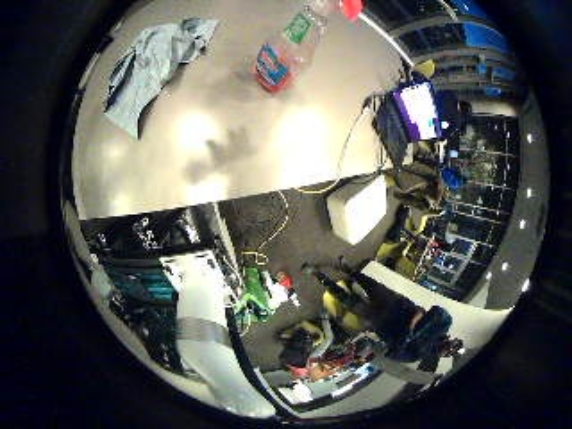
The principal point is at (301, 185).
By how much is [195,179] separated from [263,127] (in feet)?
0.65

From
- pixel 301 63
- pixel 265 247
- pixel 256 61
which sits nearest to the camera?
pixel 301 63

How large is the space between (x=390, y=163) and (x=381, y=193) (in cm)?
78.2

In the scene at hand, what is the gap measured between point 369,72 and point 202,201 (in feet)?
2.67

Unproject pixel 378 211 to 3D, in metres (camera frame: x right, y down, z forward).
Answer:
(0.780, 0.339, 1.301)

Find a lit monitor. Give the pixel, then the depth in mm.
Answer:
[417,108], 505 mm

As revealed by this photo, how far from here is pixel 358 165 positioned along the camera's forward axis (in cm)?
48.8

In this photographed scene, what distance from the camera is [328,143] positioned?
1.329 feet

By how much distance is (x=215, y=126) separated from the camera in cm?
24.8

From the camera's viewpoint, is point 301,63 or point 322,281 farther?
point 322,281

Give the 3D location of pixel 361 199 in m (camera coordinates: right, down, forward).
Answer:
(0.504, 0.170, 1.123)

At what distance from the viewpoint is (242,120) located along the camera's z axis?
27.6 cm

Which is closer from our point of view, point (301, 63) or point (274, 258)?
point (301, 63)

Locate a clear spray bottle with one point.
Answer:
(292, 47)

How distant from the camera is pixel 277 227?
1.13 metres

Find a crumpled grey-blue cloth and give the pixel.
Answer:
(158,65)

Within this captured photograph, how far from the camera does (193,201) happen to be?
242mm

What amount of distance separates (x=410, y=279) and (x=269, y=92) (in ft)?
9.97

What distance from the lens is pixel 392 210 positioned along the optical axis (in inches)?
86.75

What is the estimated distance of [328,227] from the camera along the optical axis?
142.9 cm

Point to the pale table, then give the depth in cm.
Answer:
(215, 143), 25.3 cm
